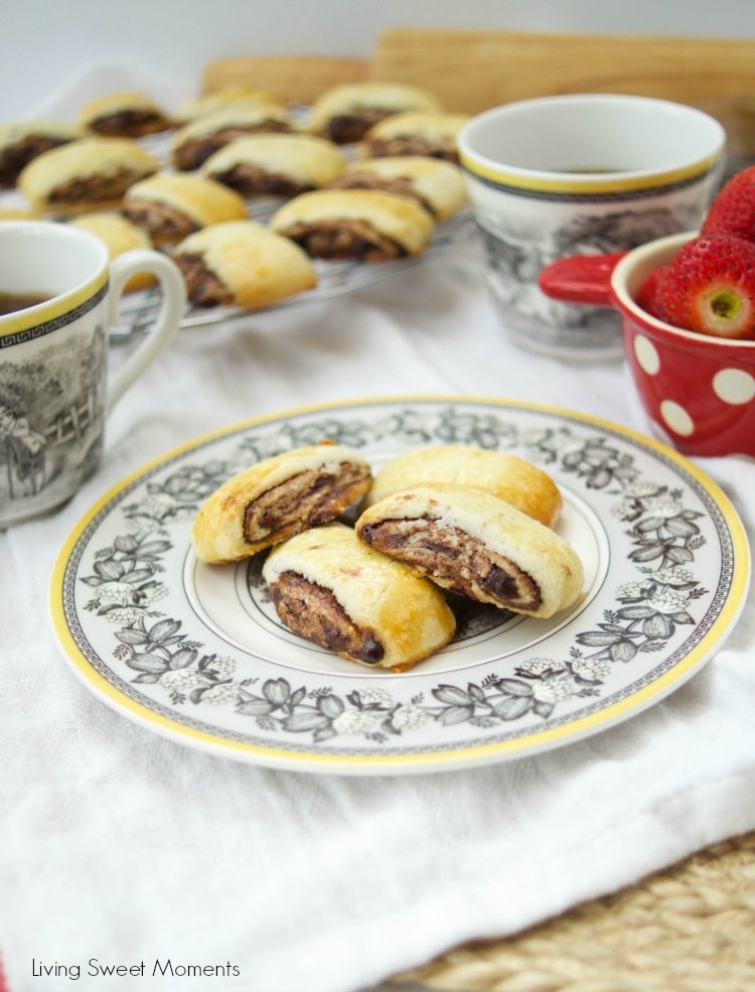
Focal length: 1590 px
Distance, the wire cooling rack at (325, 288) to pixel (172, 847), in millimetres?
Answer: 285 mm
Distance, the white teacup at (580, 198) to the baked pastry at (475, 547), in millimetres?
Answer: 167 mm
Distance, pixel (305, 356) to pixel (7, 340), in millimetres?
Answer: 153 mm
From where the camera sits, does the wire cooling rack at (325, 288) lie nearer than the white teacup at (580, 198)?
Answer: no
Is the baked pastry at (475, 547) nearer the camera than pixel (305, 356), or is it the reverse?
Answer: the baked pastry at (475, 547)
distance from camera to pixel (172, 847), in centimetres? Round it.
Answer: 40 cm
